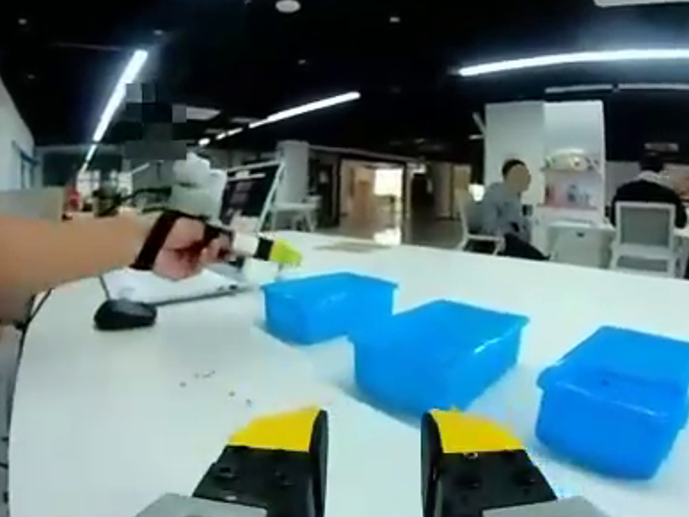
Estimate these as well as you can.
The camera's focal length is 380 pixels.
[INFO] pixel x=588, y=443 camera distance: 0.6 feet
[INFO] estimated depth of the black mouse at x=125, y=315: 1.5 feet
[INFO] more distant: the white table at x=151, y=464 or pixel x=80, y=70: Pixel x=80, y=70
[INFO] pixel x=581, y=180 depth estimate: 10.6 feet
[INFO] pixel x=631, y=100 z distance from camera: 11.9 feet
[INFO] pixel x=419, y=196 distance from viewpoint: 15.1 feet
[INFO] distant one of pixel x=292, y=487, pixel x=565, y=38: Pixel x=565, y=38
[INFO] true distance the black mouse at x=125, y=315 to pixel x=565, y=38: 12.6 feet
